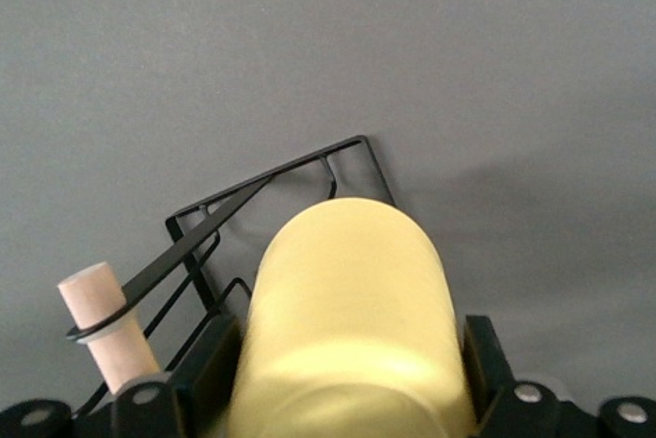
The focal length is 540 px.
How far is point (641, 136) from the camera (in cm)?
30.7
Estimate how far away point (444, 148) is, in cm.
31.6
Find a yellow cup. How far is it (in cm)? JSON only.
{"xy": [344, 357], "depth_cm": 11.3}
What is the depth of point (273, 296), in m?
0.144
